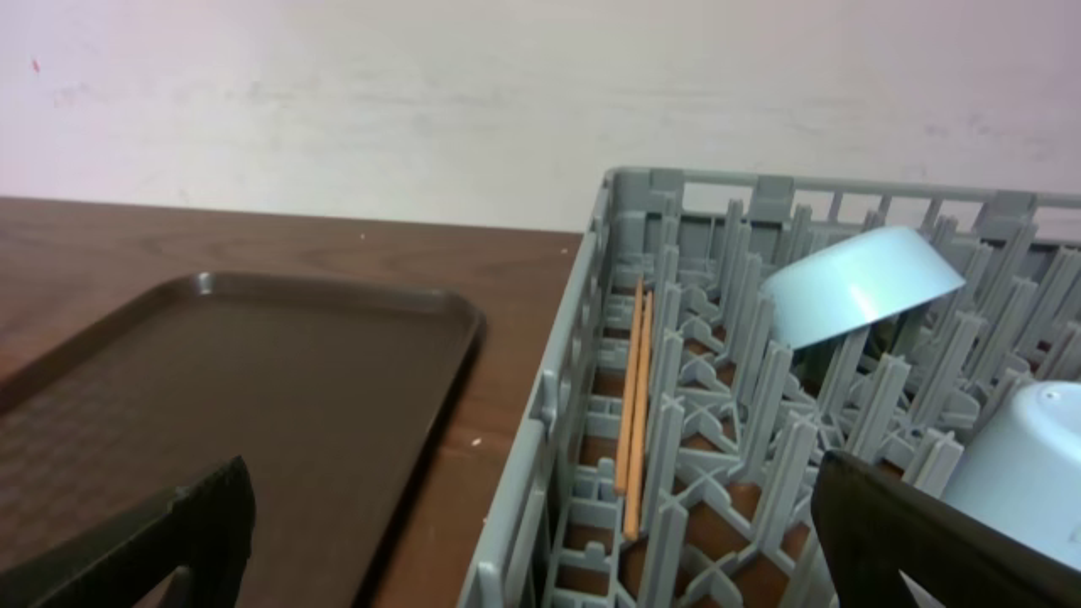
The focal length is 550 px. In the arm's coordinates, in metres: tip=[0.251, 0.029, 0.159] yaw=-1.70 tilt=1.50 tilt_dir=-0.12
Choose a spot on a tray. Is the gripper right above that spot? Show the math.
Tray: pixel (222, 406)
Going straight down, the gripper lands: below the image
Gap right in the image ≈ -0.215 m
Gap up in the image ≈ 0.218 m
Image right, in the arm's axes = (cos(yaw), sin(yaw)) = (cos(-1.70), sin(-1.70)) = (-0.129, -0.992)
Image up, in the arm's axes = (-sin(yaw), cos(yaw)) = (0.992, -0.129)
Move = gap right * image right + gap up * image up = -0.215 * (-0.129, -0.992) + 0.218 * (0.992, -0.129) = (0.244, 0.185) m
New position = tip + move = (0.251, 0.029) + (0.244, 0.185) = (0.495, 0.214) m
Distance to move = sqrt(0.244^2 + 0.185^2) = 0.306 m
Lined up (within 0.02 m)? 0.306 >= 0.02, so no
